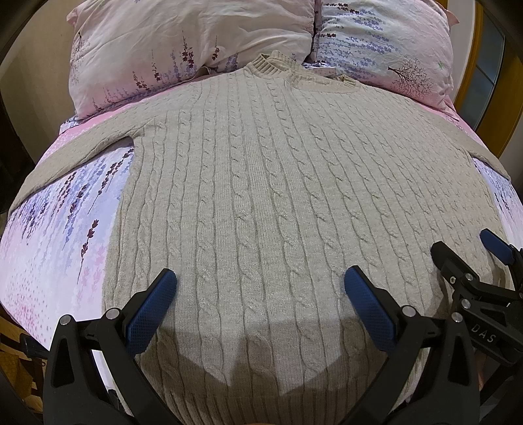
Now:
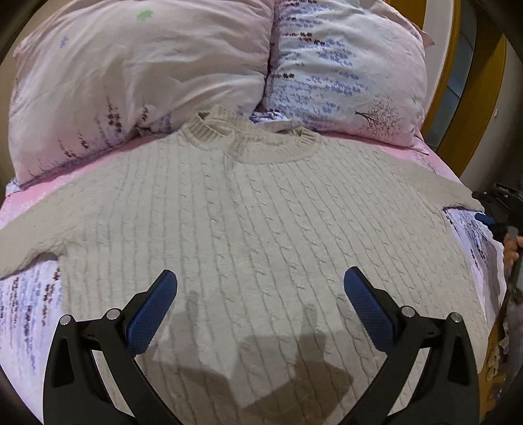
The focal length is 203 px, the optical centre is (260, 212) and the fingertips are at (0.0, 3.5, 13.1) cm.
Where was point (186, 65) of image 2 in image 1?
[251, 19]
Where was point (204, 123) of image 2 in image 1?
[266, 61]
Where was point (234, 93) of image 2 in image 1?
[289, 43]
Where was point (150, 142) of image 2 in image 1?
[220, 74]
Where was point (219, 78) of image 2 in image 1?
[277, 32]
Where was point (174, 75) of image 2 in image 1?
[241, 25]
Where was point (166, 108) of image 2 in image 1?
[234, 50]
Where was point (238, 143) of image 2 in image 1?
[294, 77]
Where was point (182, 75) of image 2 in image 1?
[248, 27]
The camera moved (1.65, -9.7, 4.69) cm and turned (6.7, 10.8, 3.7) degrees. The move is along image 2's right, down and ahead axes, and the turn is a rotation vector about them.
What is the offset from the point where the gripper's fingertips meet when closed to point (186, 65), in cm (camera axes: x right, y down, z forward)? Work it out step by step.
Same point in image 1: (251, 19)
Lens distortion: too large to triangulate
Depth by eye ≈ 19.3 cm
Right of the camera ≈ -9.4 cm
Down from the camera ≈ -18.7 cm
From the fingertips = (right, down, depth) - fingertips = (-9.4, -18.7, 19.3) - (0.0, 3.5, 13.1) = (-9.4, -22.2, 6.2) cm
Between the fingers? no
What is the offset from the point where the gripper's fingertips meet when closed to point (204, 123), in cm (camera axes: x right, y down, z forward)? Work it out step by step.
Same point in image 1: (266, 61)
Lens distortion: too large to triangulate
Depth by eye ≈ 23.7 cm
Right of the camera ≈ -7.3 cm
Down from the camera ≈ -11.6 cm
From the fingertips = (right, down, depth) - fingertips = (-7.3, -11.6, 23.7) - (0.0, 3.5, 13.1) = (-7.3, -15.1, 10.6) cm
Between the fingers? no
